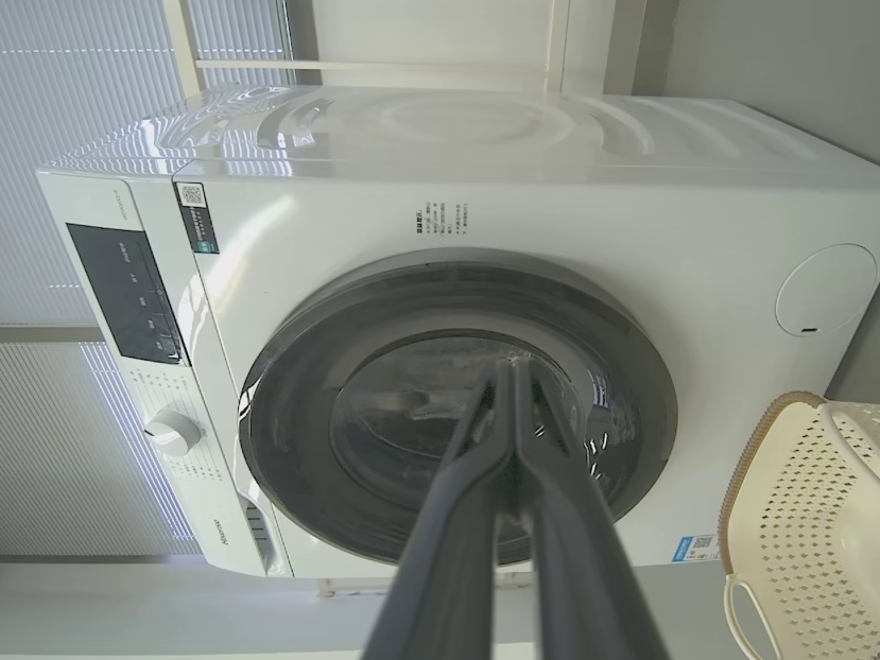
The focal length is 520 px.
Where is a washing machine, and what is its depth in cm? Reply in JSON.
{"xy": [340, 242], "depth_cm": 44.3}
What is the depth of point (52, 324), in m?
1.367
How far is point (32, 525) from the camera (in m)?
1.731
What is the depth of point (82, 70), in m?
1.079
